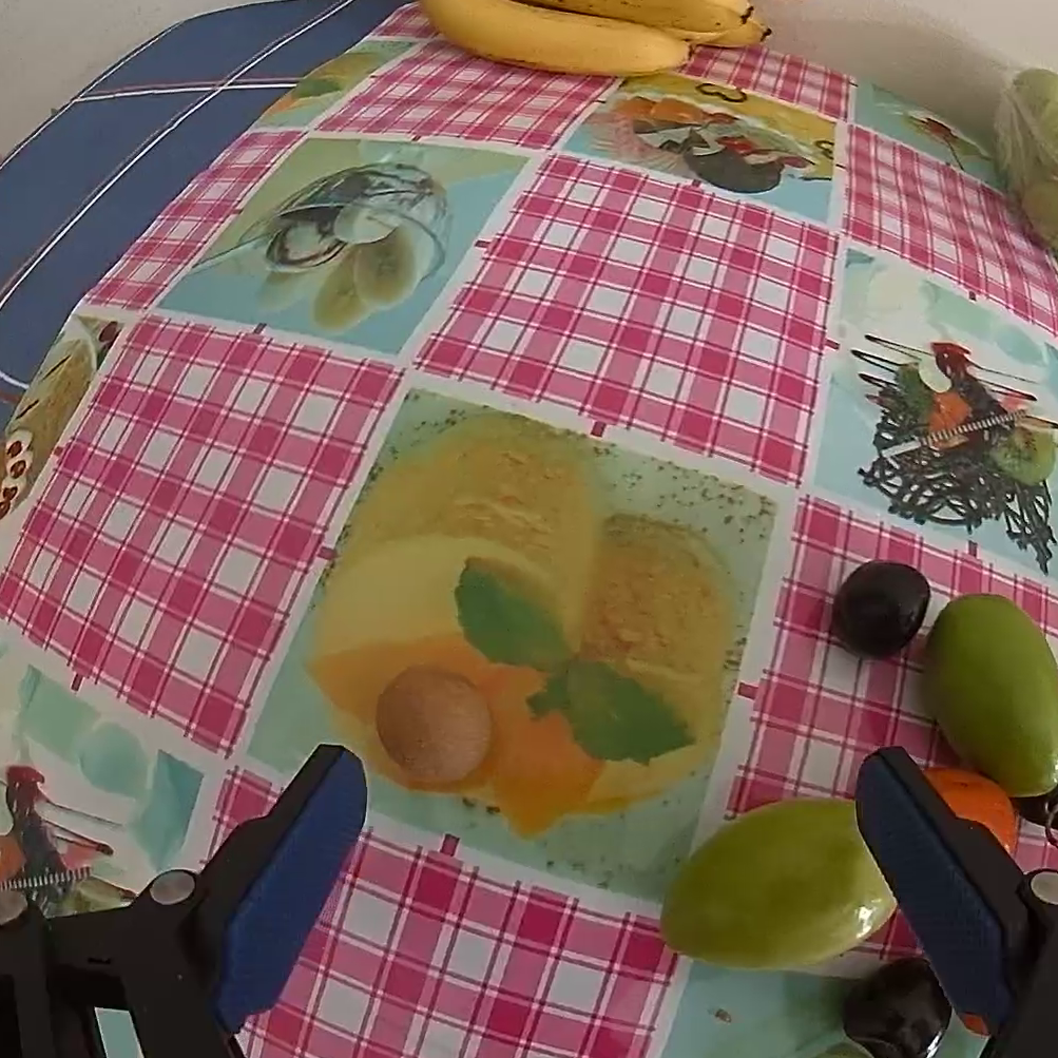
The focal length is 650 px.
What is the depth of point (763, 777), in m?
0.15
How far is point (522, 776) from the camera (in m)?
0.15
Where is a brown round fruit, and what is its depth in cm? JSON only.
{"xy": [430, 714], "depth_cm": 13.2}
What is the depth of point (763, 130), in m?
0.25
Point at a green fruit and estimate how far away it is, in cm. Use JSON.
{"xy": [788, 885], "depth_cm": 11.4}
